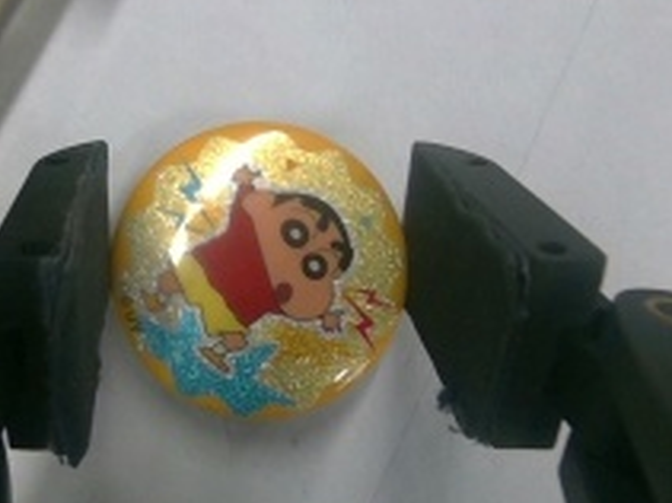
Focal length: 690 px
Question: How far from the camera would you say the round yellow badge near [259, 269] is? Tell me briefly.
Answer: Roughly 9.2 cm.

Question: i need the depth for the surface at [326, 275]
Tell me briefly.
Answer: Maybe 9.3 cm.

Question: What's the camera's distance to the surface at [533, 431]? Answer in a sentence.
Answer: That's 8.5 cm.

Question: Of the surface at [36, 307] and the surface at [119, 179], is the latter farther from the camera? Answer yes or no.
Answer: yes

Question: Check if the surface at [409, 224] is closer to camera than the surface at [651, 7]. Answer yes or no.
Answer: yes

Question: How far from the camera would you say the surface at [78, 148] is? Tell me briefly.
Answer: Roughly 9.8 cm.

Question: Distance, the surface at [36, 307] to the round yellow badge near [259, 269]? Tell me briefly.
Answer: approx 3.1 cm

